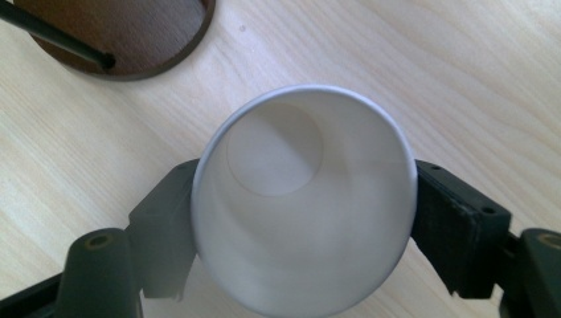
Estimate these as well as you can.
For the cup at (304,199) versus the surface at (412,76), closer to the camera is the cup at (304,199).
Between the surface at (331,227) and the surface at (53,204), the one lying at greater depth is the surface at (53,204).
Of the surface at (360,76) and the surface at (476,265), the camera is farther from the surface at (360,76).
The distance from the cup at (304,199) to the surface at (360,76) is 8.2 centimetres.
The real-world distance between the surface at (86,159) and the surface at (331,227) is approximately 14.3 centimetres.
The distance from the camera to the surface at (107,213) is 16.3 centimetres.
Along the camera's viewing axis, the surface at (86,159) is 16.3 centimetres out.
